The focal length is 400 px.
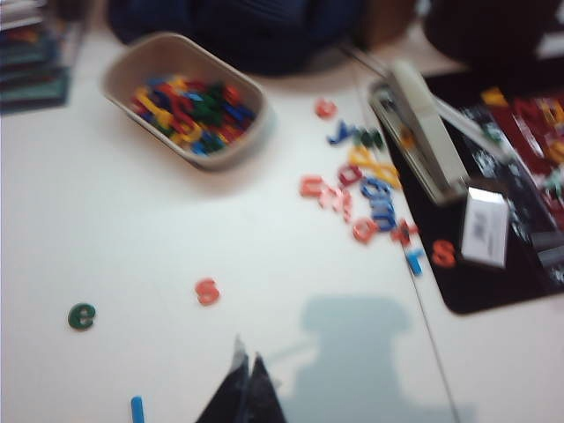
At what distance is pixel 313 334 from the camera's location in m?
0.356

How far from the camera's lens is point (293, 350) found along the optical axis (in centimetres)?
35.1

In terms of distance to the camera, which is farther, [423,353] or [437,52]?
[437,52]

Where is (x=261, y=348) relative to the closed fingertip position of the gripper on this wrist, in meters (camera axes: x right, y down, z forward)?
(-0.014, 0.084, 0.257)

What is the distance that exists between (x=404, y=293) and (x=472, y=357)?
0.245ft

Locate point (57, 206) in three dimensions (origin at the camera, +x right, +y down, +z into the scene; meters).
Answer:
(-0.240, -0.004, 0.422)

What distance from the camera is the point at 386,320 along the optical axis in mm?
359

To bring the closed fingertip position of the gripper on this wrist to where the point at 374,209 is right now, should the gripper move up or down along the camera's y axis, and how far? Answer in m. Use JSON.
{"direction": "up", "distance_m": 0.038}

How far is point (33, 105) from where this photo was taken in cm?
48.3

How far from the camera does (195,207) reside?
41.6 cm

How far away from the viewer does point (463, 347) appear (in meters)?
0.346

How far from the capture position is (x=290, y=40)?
42.9 cm

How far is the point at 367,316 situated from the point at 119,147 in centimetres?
32.2

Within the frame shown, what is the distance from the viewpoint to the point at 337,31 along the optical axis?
426 millimetres

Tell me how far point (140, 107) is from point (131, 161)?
62mm

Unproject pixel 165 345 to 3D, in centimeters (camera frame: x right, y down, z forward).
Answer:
(-10.8, 12.0, 35.7)

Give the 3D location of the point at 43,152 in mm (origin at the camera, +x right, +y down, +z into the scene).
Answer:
(-273, -64, 452)

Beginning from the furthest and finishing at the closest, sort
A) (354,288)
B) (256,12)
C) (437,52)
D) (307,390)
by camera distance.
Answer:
(437,52) → (256,12) → (354,288) → (307,390)

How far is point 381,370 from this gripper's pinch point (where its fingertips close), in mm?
279

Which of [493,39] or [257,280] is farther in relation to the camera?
[493,39]

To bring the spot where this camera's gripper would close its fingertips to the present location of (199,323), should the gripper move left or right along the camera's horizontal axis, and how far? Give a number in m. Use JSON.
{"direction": "left", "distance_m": 0.070}

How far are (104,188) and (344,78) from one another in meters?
0.301

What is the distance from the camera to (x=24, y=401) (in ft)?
1.119

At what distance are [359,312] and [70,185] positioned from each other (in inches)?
12.90

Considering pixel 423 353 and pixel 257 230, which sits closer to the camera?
pixel 423 353

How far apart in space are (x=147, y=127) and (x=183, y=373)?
239 mm

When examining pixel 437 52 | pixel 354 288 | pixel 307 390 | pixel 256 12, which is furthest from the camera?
pixel 437 52
